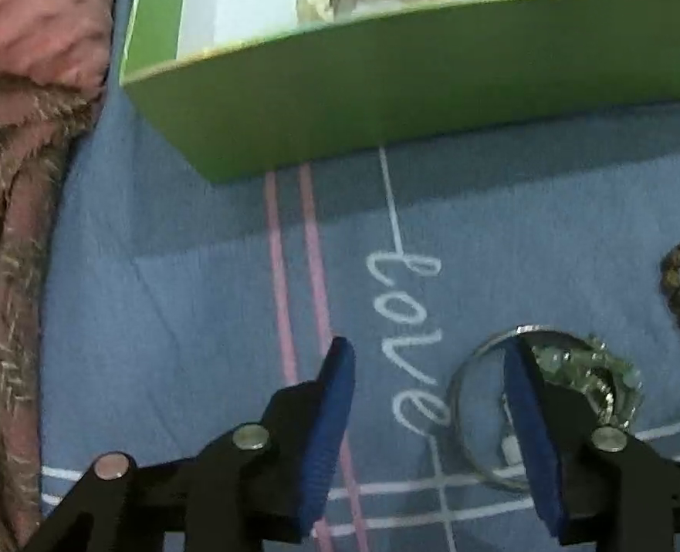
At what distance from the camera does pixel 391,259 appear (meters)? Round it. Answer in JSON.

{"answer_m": 0.17}

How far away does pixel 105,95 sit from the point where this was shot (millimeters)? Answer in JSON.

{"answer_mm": 197}

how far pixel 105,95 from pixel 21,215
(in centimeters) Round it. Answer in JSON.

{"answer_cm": 7}

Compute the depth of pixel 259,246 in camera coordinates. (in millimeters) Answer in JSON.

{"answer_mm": 175}

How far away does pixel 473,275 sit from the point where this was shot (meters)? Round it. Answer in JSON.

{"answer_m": 0.16}

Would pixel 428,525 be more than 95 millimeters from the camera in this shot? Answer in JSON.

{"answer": true}

